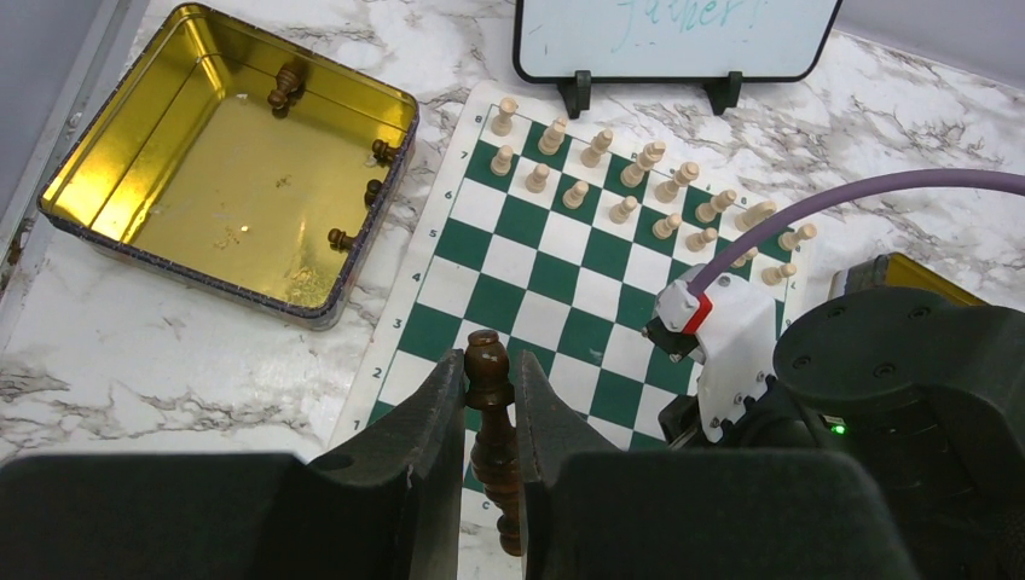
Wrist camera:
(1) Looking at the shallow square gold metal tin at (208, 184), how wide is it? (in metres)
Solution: about 0.178 metres
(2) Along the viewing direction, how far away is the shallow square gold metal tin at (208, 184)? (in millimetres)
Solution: about 364 millimetres
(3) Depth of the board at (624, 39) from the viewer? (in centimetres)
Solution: about 42.6 centimetres
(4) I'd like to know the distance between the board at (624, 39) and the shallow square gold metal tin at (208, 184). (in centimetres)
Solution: about 33.7 centimetres
